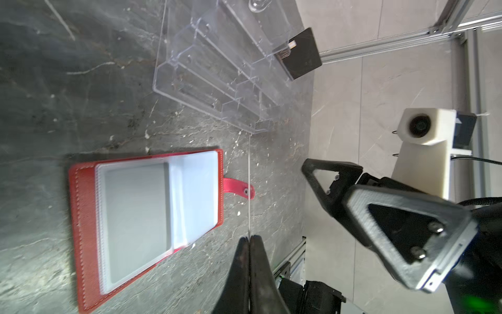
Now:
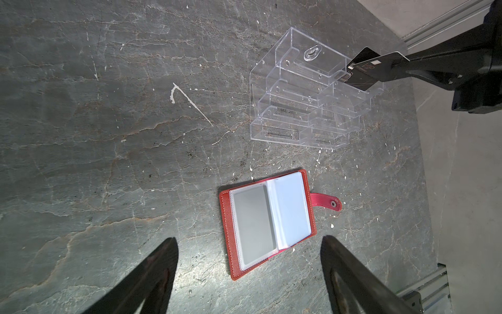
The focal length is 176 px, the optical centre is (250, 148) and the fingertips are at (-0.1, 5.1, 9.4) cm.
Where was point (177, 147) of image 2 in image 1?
out of view
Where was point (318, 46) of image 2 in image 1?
out of view
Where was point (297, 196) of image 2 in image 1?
[209, 180]
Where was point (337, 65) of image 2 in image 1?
[281, 35]
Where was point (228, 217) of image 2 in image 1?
[87, 210]
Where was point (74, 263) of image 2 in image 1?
out of view
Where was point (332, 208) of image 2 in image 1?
[244, 195]
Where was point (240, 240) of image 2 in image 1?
[108, 247]
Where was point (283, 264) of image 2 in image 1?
[178, 265]
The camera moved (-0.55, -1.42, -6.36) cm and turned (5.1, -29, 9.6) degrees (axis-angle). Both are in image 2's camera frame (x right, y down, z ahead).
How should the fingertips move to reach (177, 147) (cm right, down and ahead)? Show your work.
Match in image 1: out of view, so can't triangulate
Estimated depth: about 21.5 cm
Right of the camera = (x - centre x) * depth / focal length = (177 - 250) * 21.5 / 176 = -8.9 cm
Down from the camera = (y - centre y) * depth / focal length = (147 - 148) * 21.5 / 176 = -0.1 cm
Offset = (right, down, depth) - fingertips = (-8.9, -0.1, 21.5) - (-0.1, 5.1, 9.4) = (-8.8, -5.2, 12.1) cm
Between the fingers? no
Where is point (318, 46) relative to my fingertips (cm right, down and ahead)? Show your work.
Match in image 1: out of view, so can't triangulate
Estimated depth: about 22.7 cm
Right of the camera: about 8.8 cm
Down from the camera: about -12.3 cm
Offset = (right, down, depth) - fingertips = (8.8, -12.3, 22.7) - (-0.1, 5.1, 9.4) = (8.9, -17.4, 13.3) cm
Between the fingers? no
